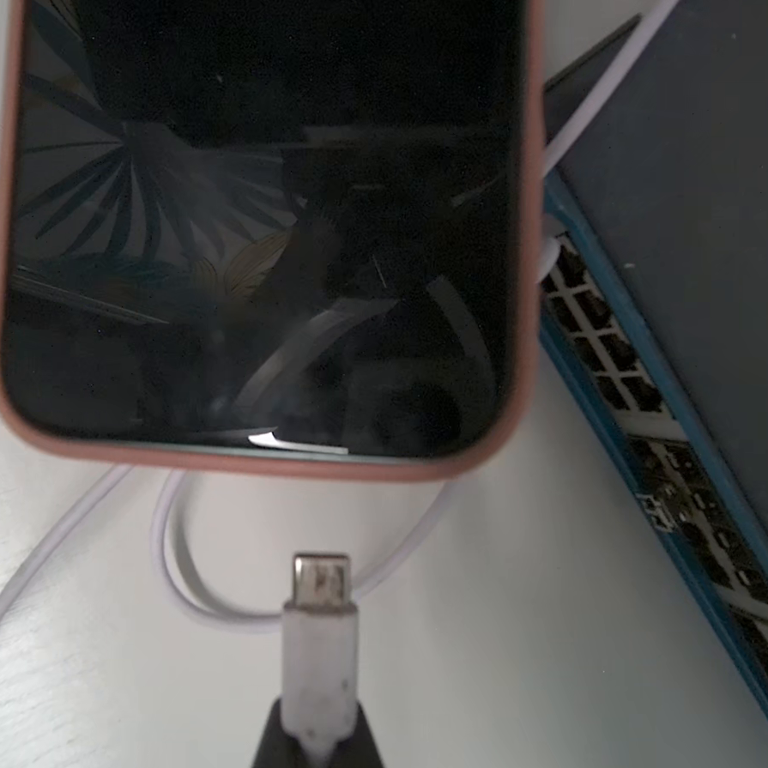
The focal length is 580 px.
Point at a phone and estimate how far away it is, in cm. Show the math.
Pixel: (272, 131)
Opposite edges: (1, 165), (538, 188)
Size in pixels = sqrt((538 - 1)^2 + (188 - 165)^2) = 537 px
True size: about 7.3 cm
Distance from the camera = focal length * true size / size in pixels = 580 * 7.3 / 537 = 7.9 cm
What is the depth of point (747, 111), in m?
0.155
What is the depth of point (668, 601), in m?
0.205
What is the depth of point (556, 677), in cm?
19.7
